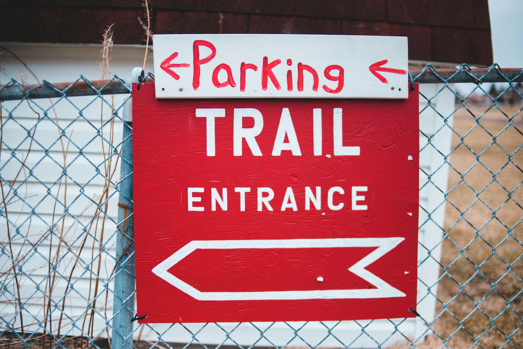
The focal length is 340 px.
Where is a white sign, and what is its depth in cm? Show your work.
Location: (281, 65)
Edge pixels: (155, 65), (406, 67)
Size in the image = √((406 − 155)² + (67 − 65)²) = 251 px
Physical size ≈ 54.0 cm
Distance = focal length × physical size ÷ size in the image = 340 × 54.0 ÷ 251 = 73.1 cm
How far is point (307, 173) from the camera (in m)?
0.761
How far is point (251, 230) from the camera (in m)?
0.757
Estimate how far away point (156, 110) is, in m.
0.740
